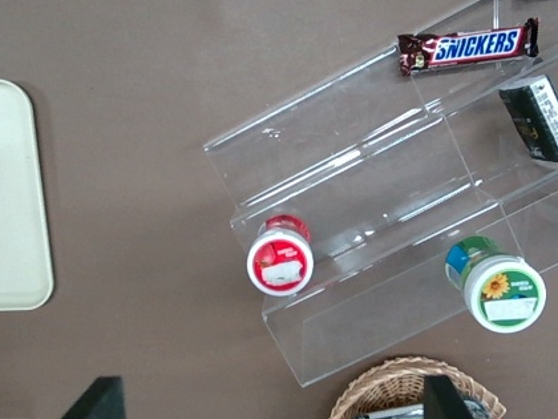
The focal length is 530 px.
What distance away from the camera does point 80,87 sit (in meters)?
0.571

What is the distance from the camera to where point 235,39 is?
1.801 ft

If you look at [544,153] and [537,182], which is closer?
[544,153]

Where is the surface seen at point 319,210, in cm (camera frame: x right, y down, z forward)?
(4.5, 0.1, 57.7)

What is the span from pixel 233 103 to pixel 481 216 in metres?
0.277

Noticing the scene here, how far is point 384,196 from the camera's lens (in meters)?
0.573

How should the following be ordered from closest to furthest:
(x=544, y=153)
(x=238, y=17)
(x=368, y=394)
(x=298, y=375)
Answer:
(x=544, y=153) < (x=298, y=375) < (x=238, y=17) < (x=368, y=394)

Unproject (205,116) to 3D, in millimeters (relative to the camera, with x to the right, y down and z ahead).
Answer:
(-78, -99, 566)

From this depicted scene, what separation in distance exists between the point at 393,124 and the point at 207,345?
1.074 feet

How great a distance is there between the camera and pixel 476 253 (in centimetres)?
37.5

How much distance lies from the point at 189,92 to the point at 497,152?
33.6cm

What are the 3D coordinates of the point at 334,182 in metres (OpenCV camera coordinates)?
(0.060, -0.029, 0.569)

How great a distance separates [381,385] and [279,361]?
0.400 ft

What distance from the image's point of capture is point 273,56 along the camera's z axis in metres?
0.549

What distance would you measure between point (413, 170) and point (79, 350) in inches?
17.16

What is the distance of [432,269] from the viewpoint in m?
0.544

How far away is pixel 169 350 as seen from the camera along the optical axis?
0.624 meters

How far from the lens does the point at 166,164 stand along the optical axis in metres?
0.580

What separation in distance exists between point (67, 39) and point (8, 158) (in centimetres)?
14.5

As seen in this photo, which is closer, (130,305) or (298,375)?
(298,375)

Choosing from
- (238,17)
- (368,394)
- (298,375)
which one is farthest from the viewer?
(368,394)

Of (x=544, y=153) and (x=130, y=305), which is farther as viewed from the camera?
(x=130, y=305)

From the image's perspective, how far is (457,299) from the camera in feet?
1.681
